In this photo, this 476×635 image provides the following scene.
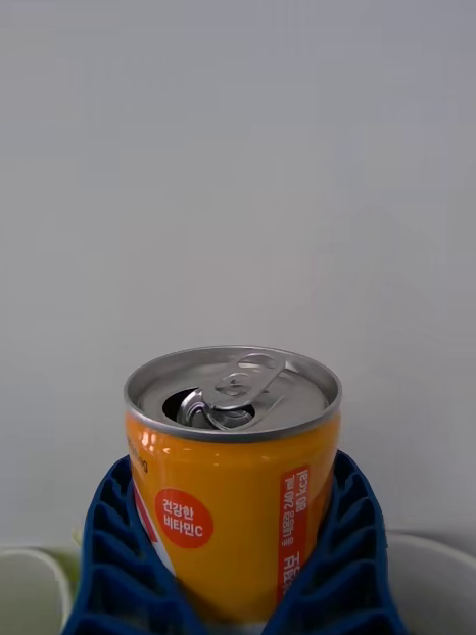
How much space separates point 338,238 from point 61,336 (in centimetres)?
20.5

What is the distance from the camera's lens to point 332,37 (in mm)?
224

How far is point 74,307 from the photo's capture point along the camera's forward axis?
0.928 feet

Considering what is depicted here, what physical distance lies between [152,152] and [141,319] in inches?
4.30

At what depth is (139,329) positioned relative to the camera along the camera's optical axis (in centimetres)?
28.1

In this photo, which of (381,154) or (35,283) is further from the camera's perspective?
(35,283)

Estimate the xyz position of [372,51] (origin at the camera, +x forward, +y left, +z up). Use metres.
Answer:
(0.223, -0.075, 0.149)

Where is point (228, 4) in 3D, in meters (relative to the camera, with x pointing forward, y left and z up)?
(0.226, 0.006, 0.178)

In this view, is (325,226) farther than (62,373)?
No

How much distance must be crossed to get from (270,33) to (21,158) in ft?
0.571

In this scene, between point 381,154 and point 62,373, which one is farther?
point 62,373

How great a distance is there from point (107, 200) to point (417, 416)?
0.253 metres

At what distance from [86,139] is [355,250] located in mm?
185

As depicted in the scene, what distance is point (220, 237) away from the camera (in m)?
0.258

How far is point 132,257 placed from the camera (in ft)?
0.882

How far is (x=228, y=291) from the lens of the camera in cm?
26.7

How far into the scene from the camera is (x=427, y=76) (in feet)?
0.733

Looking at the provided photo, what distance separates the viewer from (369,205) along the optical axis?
0.797 ft

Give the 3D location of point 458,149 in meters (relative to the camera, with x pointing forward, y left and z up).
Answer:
(0.231, -0.127, 0.097)

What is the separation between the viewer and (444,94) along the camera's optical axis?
225 mm

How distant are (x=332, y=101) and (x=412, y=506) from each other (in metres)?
0.279
